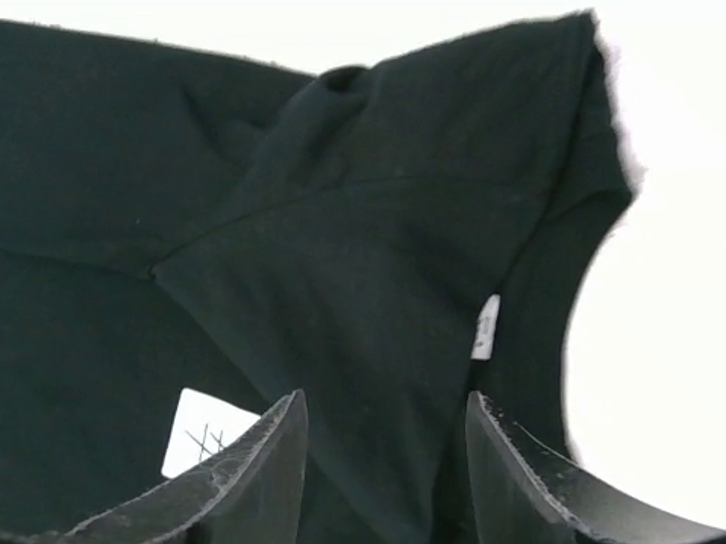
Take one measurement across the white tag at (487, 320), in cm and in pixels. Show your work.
True size ≈ 3.0 cm
Edge pixels: (480, 359), (492, 296)
Size in pixels = sqrt((492 - 480)^2 + (359 - 296)^2) = 64 px
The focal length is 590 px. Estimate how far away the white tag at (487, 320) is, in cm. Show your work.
Distance from the camera = focal length * true size / size in pixels = 590 * 3.0 / 64 = 27.7 cm
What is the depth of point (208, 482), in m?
0.09
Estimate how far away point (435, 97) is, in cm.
28.0
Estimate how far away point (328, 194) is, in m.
0.29
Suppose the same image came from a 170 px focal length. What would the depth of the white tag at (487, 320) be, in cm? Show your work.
Distance from the camera = focal length * true size / size in pixels = 170 * 3.0 / 64 = 8.0 cm
